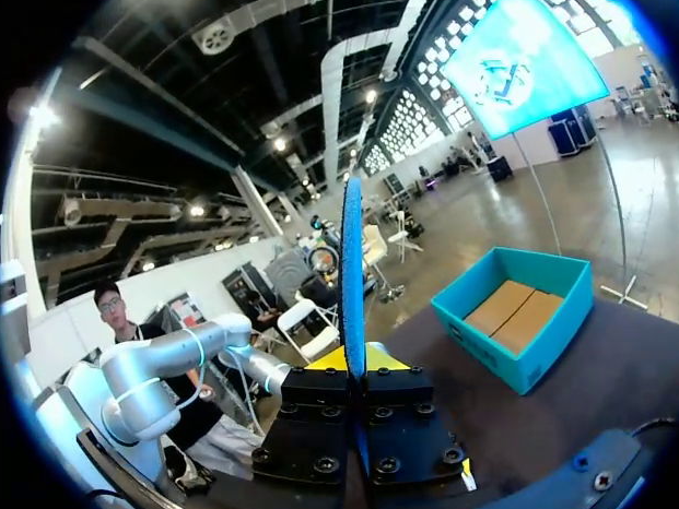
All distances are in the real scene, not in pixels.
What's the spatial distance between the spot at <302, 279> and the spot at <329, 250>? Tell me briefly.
About 0.56 metres apart.
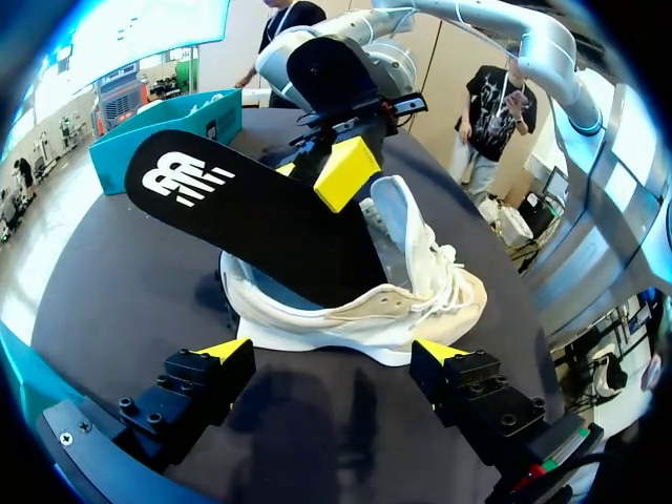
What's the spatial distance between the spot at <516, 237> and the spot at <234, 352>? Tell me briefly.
About 2.43 metres apart.
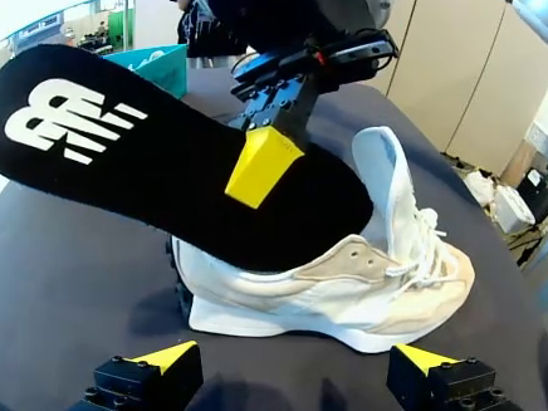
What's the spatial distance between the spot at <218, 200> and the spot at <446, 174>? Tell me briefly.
About 0.53 metres apart.
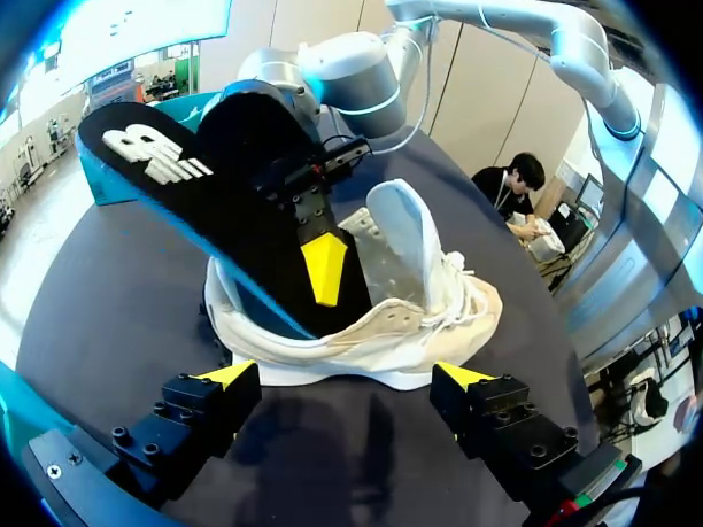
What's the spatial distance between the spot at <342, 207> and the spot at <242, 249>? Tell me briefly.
About 0.30 metres apart.
